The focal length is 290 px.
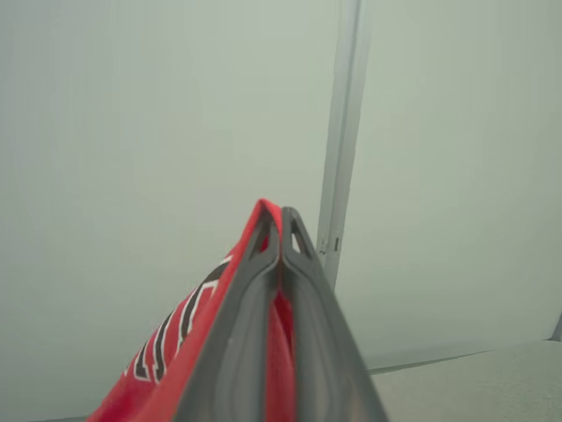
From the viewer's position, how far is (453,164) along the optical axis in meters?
0.526

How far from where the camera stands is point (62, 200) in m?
0.413

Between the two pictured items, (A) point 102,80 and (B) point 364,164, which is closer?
(A) point 102,80

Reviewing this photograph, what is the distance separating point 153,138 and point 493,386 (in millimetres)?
683

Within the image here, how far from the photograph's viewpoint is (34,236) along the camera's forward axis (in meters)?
0.419

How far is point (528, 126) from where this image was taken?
0.541 m

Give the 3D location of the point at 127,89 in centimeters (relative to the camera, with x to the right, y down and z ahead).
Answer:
(-21.9, -17.2, 39.3)

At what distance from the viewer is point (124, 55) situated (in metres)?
0.376

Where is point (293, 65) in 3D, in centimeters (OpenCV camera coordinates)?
(1.9, -22.2, 43.2)

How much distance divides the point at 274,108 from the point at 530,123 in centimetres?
49.3

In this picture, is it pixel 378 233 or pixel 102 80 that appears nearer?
pixel 102 80

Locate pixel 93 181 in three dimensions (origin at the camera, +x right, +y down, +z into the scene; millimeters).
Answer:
(-282, -44, 416)

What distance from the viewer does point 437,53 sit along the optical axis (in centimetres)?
46.7

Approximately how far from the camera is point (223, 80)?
420mm

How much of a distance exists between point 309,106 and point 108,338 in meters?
0.522

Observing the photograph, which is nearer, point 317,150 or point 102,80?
point 102,80

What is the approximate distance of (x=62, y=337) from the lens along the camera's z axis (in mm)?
472

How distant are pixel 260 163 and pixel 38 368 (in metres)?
0.533

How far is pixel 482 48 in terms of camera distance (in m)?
0.481

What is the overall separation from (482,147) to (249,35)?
0.455m

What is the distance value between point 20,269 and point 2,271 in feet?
0.096
